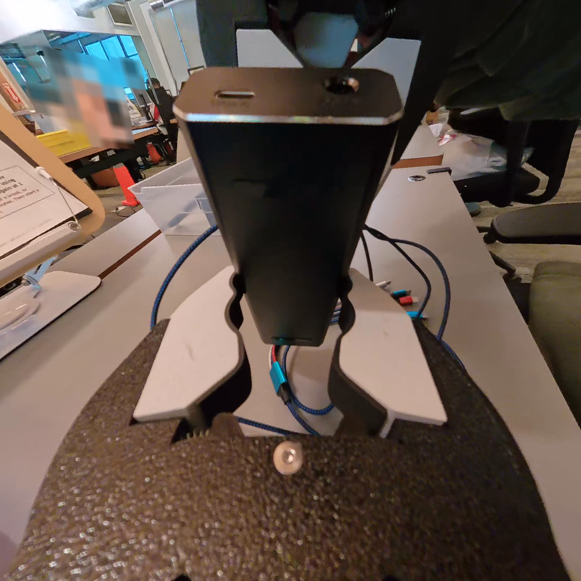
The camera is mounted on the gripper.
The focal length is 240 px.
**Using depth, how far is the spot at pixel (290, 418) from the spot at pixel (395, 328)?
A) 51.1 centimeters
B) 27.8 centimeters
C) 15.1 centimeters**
C)

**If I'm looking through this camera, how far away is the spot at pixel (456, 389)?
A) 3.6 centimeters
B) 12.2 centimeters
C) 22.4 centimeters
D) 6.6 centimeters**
D)

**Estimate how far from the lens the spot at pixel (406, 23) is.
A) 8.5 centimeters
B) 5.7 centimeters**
A)

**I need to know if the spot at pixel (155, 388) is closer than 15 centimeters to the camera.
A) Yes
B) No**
A)

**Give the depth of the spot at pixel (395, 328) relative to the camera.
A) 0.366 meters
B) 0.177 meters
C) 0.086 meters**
C)

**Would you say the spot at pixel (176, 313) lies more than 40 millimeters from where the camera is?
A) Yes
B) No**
A)

